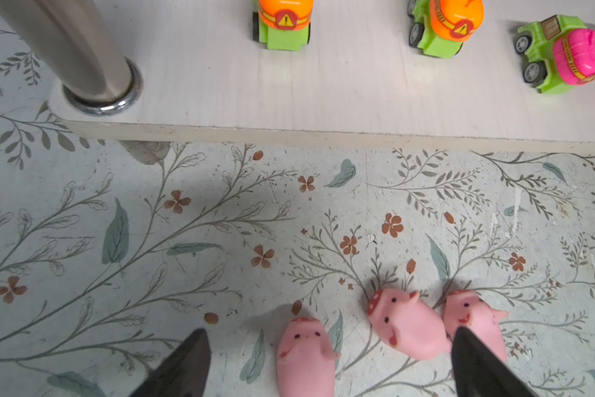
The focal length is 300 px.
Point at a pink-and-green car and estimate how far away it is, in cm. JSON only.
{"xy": [563, 48], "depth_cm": 18.1}
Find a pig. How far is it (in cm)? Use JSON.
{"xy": [405, 323], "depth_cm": 17.3}
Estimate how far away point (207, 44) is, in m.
0.154
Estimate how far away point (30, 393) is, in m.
0.146
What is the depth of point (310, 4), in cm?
13.6
